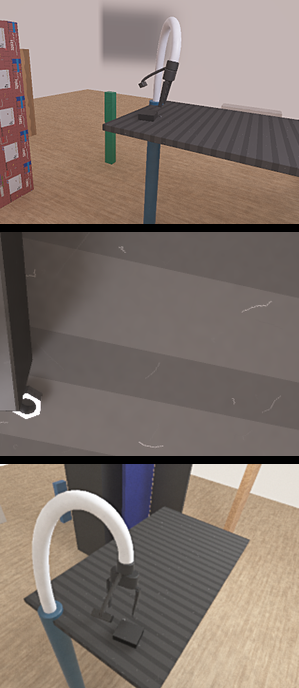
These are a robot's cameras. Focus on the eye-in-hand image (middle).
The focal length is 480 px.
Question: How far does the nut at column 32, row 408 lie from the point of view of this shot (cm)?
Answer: 16.5 cm

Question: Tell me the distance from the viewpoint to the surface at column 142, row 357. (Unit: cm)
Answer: 16.1 cm

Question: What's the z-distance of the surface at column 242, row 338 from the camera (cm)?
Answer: 16.1 cm

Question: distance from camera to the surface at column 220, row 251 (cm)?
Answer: 14.6 cm

